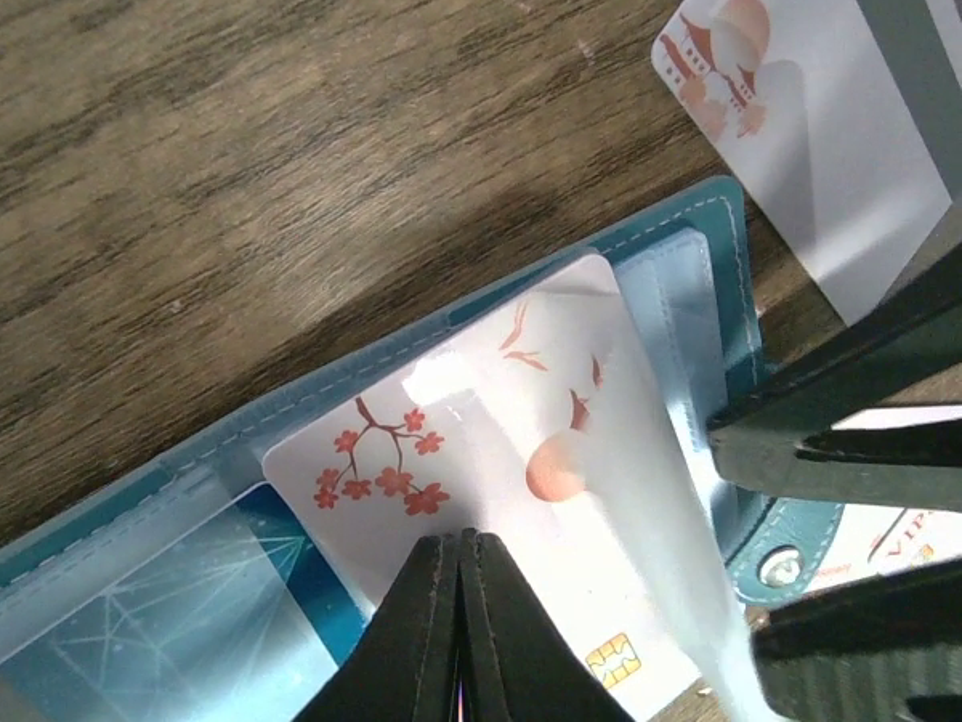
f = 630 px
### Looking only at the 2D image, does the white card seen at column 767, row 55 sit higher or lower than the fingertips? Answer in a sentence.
The white card seen at column 767, row 55 is higher in the 2D image.

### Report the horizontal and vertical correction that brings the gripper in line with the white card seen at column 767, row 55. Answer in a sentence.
Before approaching the white card seen at column 767, row 55, the arm must first move 52 mm right and 71 mm up.

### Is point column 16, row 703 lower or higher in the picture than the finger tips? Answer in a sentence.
Point column 16, row 703 is lower in the picture.

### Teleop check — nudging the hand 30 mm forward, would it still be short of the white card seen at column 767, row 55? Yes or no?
Yes

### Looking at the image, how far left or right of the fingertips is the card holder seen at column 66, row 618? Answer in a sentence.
The arm's lateral step to align the jaws with the card holder seen at column 66, row 618 is 49 mm left.

